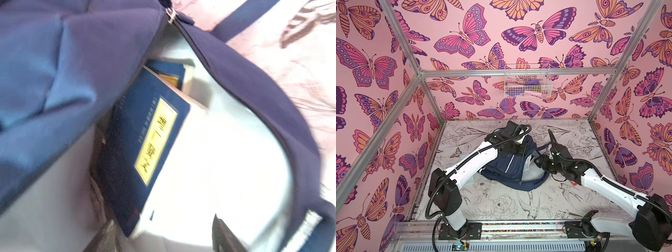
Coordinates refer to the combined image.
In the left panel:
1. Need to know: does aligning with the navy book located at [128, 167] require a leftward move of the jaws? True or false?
True.
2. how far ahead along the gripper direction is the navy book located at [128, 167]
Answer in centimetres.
10.9 centimetres.
